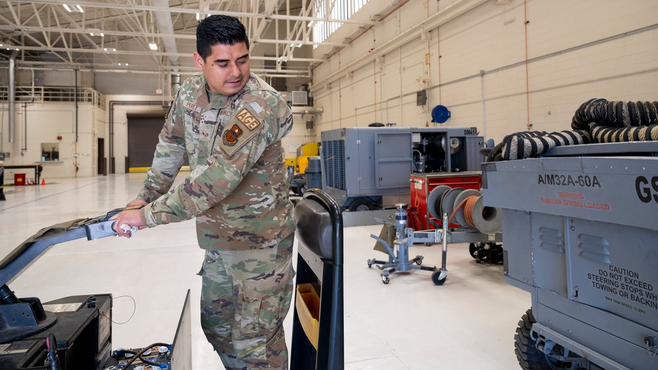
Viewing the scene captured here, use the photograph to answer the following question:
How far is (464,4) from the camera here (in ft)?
30.8

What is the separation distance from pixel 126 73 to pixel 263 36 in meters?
8.04

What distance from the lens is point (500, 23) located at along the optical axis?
8.63 metres

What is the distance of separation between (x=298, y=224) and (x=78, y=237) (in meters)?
0.65

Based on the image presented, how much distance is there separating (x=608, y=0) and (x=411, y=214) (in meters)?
4.55

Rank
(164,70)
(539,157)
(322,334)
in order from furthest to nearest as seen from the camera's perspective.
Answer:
(164,70), (539,157), (322,334)

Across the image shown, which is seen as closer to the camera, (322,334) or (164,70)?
(322,334)

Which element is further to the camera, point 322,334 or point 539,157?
point 539,157

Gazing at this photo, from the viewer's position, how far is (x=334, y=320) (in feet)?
3.49

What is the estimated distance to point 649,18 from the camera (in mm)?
5789

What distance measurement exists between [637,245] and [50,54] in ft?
89.2

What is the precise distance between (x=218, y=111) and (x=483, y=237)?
353 cm

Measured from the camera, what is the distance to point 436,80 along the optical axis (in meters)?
11.0

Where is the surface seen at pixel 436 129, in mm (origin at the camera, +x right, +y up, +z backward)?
(1941, 1006, -7367)

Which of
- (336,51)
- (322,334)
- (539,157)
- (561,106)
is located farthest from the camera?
(336,51)

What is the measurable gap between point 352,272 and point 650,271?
3.07 meters

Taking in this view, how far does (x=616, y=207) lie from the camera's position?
1.57m

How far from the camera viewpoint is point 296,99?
2136cm

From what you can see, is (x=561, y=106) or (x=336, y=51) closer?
(x=561, y=106)

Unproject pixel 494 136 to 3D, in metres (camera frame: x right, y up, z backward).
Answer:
(3.68, 1.07, -9.03)

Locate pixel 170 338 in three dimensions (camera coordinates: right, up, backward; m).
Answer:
(-1.08, -1.05, -2.77)

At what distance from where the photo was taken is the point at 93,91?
21.2m

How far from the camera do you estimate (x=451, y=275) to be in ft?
13.9
